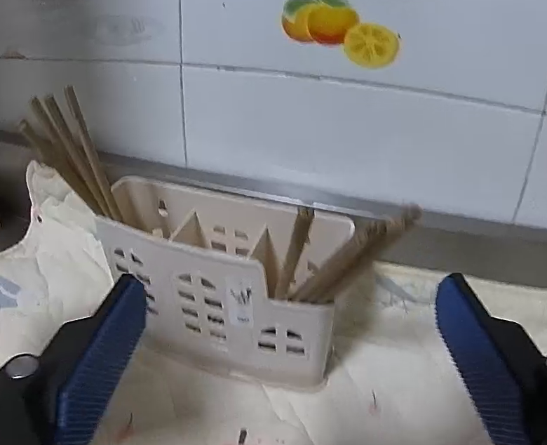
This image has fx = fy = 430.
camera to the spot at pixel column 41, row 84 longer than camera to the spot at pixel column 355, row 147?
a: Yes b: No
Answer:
a
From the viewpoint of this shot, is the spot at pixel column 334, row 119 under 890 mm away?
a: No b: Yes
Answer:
b
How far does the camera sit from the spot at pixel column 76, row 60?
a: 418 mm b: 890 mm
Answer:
a
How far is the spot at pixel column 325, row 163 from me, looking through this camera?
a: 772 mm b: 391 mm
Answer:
b
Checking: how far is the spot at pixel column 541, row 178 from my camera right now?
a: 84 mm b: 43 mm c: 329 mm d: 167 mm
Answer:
c
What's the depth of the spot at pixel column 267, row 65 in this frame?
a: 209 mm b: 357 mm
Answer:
b
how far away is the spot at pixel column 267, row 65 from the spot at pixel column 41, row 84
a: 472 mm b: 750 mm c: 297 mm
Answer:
c
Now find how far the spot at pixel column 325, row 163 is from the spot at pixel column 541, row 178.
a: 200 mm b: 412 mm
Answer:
a
